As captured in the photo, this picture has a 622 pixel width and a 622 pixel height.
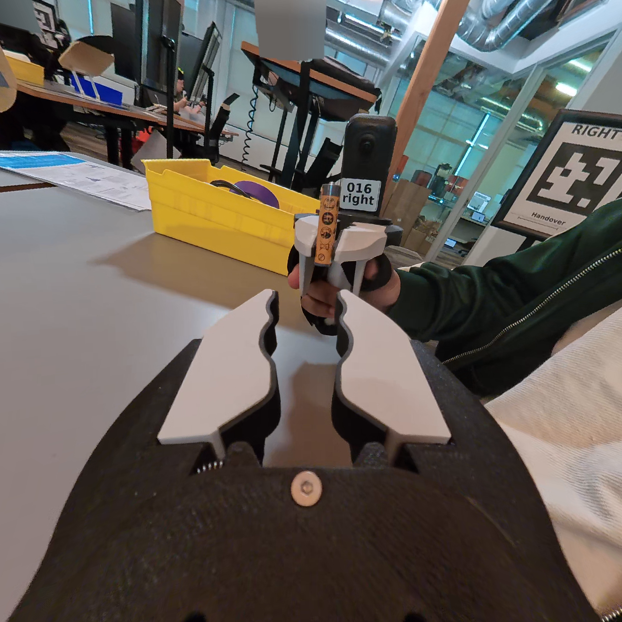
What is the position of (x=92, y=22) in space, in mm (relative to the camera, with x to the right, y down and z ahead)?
(-4098, -5413, 4902)

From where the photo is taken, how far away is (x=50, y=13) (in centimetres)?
219.9

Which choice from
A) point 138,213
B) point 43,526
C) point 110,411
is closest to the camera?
point 43,526

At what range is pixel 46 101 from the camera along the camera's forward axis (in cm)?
167.3

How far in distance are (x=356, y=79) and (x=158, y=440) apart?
1891 millimetres

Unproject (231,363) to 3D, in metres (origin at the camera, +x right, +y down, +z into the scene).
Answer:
(-0.025, 0.017, 0.083)

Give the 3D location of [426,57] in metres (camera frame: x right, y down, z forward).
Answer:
(0.971, -2.123, 2.188)

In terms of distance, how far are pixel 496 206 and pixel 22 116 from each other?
18.780ft

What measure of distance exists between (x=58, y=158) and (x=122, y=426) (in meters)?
0.795

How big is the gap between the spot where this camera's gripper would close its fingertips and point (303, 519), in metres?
0.109

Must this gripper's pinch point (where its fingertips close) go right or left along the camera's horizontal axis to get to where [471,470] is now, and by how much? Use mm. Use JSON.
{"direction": "right", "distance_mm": 36}

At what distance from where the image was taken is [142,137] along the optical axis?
3.837 m

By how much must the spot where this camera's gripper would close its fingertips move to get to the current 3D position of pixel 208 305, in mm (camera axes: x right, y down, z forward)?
(-119, 3, 163)

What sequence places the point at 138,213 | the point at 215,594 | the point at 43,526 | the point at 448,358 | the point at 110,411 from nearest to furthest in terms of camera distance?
the point at 215,594, the point at 43,526, the point at 110,411, the point at 448,358, the point at 138,213

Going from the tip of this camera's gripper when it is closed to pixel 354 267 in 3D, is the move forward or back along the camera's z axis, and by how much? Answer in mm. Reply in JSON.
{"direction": "forward", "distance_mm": 37}

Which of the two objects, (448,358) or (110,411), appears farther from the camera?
(448,358)

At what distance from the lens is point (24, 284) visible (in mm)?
247

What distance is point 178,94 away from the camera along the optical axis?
348.3 centimetres

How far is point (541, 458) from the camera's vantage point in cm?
22.5

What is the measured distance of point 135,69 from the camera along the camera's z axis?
2.969ft

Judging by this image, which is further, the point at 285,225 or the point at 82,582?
the point at 285,225

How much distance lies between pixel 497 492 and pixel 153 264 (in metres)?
0.392

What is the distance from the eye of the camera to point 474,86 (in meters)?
4.086

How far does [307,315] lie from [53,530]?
0.217 m

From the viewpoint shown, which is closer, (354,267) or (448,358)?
(354,267)

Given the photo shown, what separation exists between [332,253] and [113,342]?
0.672 feet

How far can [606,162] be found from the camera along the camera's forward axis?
662 mm
